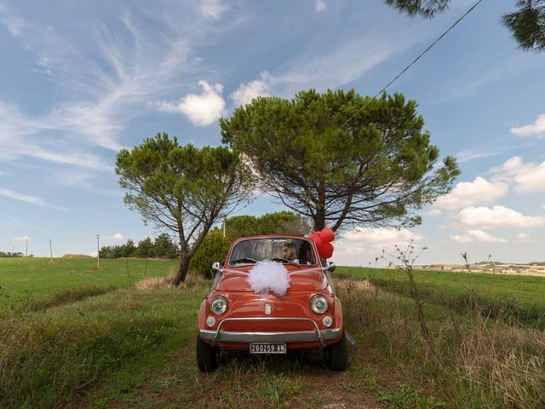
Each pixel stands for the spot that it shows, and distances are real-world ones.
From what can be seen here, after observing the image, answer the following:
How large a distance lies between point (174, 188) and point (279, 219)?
39.8ft

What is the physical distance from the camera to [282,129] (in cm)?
1492

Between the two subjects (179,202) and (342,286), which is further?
(179,202)

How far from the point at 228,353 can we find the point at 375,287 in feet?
26.2

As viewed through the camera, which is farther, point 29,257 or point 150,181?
point 29,257

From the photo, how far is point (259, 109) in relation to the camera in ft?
52.1

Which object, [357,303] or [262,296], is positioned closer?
[262,296]

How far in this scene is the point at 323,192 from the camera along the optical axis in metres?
16.0

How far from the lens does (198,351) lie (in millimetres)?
4402

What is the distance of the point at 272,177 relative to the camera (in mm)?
17062

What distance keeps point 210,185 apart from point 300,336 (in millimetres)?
13807

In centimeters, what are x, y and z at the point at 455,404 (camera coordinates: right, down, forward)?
(174, 190, 335)

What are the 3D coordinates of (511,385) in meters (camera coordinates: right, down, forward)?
(2.25, 1.70, 3.31)

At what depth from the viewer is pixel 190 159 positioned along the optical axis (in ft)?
58.1

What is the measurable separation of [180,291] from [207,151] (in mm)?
6985

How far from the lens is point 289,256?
551 centimetres

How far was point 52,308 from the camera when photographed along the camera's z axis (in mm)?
10766

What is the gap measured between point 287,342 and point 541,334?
374 centimetres

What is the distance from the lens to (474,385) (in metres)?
3.54

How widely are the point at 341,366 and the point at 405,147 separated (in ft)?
41.6

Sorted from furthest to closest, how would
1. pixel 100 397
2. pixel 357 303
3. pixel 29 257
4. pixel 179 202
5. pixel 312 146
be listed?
pixel 29 257
pixel 179 202
pixel 312 146
pixel 357 303
pixel 100 397

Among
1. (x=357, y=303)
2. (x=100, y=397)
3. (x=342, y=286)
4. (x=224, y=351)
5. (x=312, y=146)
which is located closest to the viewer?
(x=100, y=397)

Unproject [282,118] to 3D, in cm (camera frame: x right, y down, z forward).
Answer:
(42, -370, 1508)
